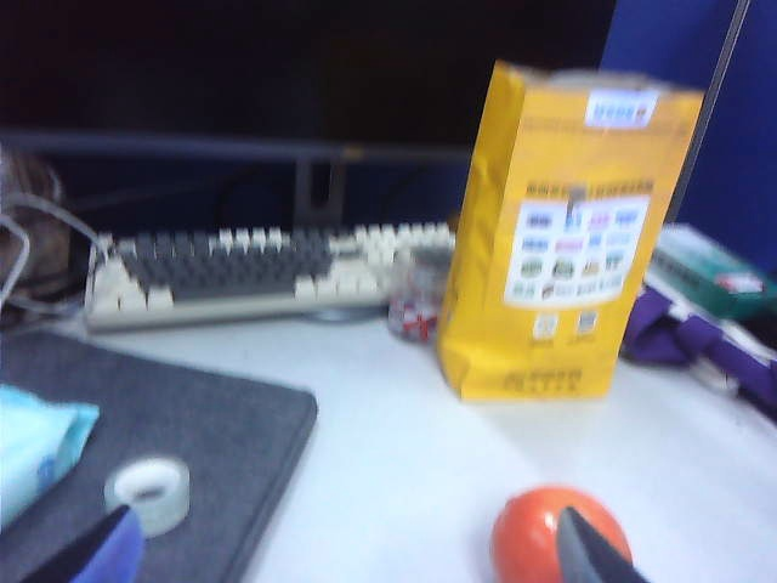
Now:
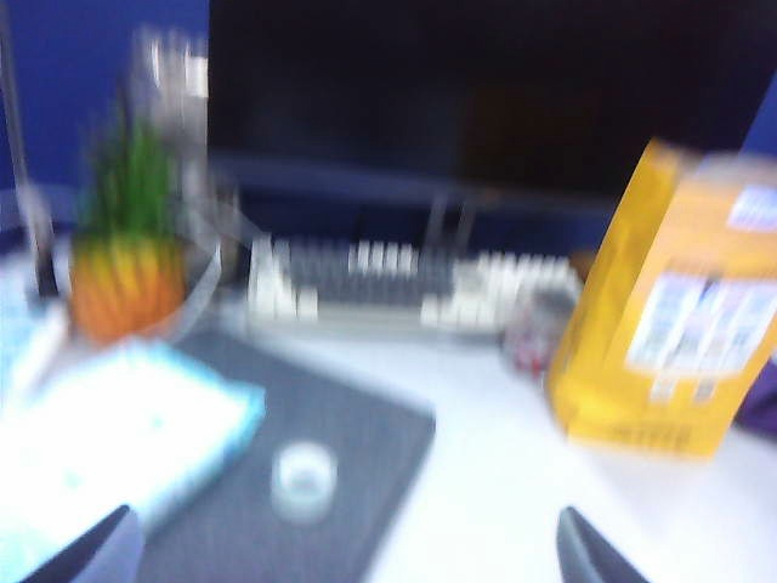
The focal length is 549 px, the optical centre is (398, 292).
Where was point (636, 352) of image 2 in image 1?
[513, 289]
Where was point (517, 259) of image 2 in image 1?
[396, 228]
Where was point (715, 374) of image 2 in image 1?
[595, 301]
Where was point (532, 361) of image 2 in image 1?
[419, 325]
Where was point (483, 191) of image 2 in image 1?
[342, 149]
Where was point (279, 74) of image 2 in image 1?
[74, 26]
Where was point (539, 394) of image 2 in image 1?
[430, 360]
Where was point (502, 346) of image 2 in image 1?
[387, 315]
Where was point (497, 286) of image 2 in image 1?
[377, 253]
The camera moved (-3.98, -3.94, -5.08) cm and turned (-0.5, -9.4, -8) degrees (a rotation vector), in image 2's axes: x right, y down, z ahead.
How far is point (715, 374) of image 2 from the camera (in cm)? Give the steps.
Same point in image 1: (595, 301)
Lens distortion: small
With the camera's turn undone = (595, 301) rotated by (0.5, 9.4, 8) degrees = (700, 333)
Parallax in y = 333 − 374 = -41 px
Pixels from centre = 333 − 292 = 41 px
Depth = (focal length × move down − pixels from centre × move ahead) / parallax = (549 × (-3.94) − 41 × (-5.08)) / (-41) = (-2163.06 − (-208.28)) / (-41) = -1954.78 / (-41) = 47.7 cm
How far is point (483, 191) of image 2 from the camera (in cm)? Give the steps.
Same point in image 1: (342, 149)
Lens distortion: small
With the camera's turn undone = (342, 149) rotated by (0.5, 9.4, 8) degrees = (453, 144)
Parallax in y = 144 − 191 = -47 px
Pixels from centre = 144 − 292 = -148 px
Depth = (focal length × move down − pixels from centre × move ahead) / parallax = (549 × (-3.94) − (-148) × (-5.08)) / (-47) = (-2163.06 − 751.84) / (-47) = -2914.9 / (-47) = 62.0 cm
